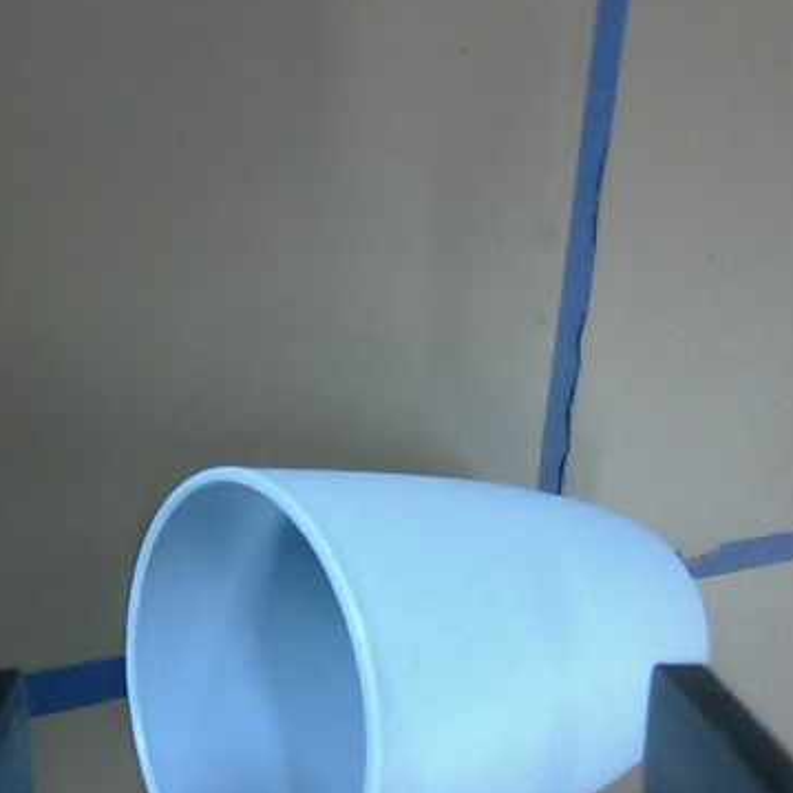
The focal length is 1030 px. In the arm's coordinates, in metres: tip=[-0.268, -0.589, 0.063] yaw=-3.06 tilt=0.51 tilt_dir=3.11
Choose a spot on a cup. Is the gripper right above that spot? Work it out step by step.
Cup: pixel (387, 670)
Where the gripper would land: (335, 695)
Error right in the picture: about 0.004 m
Error up in the picture: about 0.007 m
Picture right, in the arm's axes = (cos(yaw), sin(yaw)) = (cos(-3.06), sin(-3.06)) = (-0.997, -0.082)
Picture up, in the arm's axes = (-sin(yaw), cos(yaw)) = (0.082, -0.997)
Move = error right * picture right + error up * picture up = 0.004 * (-0.997, -0.082) + 0.007 * (0.082, -0.997) = (-0.003, -0.007) m
Goal = tip + move = (-0.268, -0.589) + (-0.003, -0.007) = (-0.271, -0.596) m
Length of the move = sqrt((-0.003)^2 + (-0.007)^2) = 0.008 m
Lined up (within 0.02 m)? 0.008 < 0.02, so yes
